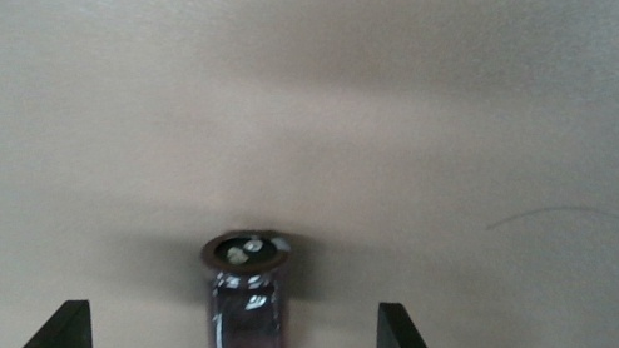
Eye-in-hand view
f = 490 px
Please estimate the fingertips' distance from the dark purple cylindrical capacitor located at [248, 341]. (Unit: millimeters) Around 9 mm, I'd say.
